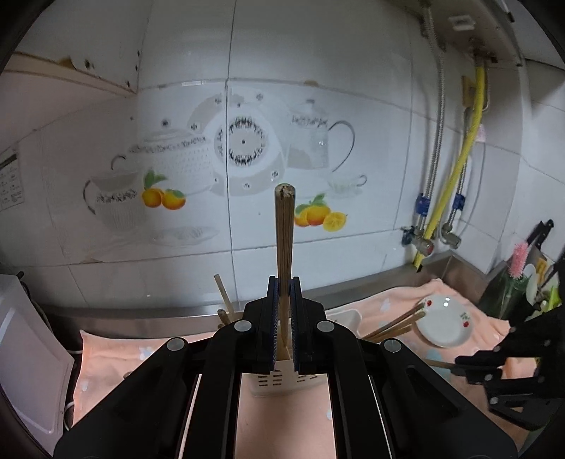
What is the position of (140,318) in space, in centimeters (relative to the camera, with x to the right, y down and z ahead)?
(-26.2, 16.4, 30.5)

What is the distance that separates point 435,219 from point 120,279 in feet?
2.199

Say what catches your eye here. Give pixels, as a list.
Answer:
- chopstick (284,240)

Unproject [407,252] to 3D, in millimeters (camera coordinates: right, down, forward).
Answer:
(307, 62, 479)

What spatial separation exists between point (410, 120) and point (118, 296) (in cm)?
64.1

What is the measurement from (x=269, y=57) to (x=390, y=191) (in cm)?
31.3

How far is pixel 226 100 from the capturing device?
23.8 centimetres

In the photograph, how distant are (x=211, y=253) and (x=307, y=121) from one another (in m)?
0.243

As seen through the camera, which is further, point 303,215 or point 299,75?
point 303,215

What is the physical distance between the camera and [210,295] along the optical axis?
14.06 inches

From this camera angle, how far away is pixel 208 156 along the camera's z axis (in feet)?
0.865

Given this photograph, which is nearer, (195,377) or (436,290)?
(195,377)

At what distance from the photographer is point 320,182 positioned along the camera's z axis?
1.079 feet

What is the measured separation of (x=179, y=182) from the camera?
0.265 m

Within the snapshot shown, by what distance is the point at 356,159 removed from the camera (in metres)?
0.330

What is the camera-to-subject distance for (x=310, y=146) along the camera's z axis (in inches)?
11.77

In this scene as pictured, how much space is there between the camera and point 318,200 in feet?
1.118

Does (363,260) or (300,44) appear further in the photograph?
(363,260)
